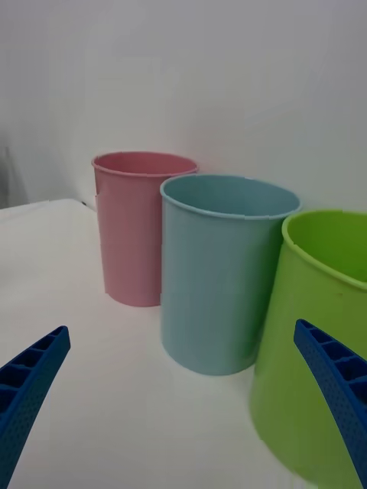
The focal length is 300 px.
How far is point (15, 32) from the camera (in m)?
0.924
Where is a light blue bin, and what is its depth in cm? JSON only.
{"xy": [221, 252], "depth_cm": 30.3}
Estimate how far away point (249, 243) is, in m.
0.297
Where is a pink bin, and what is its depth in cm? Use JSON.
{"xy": [129, 201], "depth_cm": 41.0}
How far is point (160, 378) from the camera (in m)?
0.380
